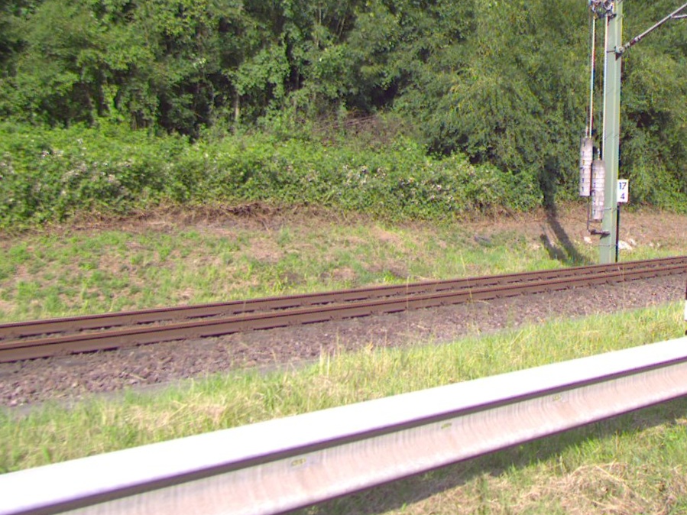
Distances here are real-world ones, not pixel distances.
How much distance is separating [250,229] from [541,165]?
1402 centimetres

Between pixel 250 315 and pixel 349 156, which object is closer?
pixel 250 315

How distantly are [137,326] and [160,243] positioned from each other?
303 inches

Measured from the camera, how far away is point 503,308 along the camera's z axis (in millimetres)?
10301

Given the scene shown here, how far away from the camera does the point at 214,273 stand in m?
15.9

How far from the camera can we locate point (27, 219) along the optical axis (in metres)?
16.3

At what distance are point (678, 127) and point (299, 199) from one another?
68.3ft

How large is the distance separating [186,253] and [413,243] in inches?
256

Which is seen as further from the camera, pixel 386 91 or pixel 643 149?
pixel 386 91

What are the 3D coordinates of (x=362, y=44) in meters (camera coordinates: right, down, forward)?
(0.81, -8.51, 31.11)

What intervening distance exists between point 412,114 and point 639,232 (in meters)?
10.2

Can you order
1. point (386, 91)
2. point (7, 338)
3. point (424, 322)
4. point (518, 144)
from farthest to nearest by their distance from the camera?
point (386, 91) → point (518, 144) → point (424, 322) → point (7, 338)

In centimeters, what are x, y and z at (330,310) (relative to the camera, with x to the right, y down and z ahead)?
(-14, 62, 939)

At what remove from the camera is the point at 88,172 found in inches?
687

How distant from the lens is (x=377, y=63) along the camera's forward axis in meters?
29.8

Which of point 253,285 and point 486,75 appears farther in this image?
point 486,75

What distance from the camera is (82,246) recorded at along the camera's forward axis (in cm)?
1576

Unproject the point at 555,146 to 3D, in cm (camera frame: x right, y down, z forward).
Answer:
(825, -413, 2858)

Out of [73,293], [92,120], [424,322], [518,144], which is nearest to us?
[424,322]

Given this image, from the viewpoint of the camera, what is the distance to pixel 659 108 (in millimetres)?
30137

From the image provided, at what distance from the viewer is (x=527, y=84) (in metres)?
29.5

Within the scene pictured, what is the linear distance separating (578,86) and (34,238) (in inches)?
827

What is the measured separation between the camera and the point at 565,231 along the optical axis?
26195 millimetres
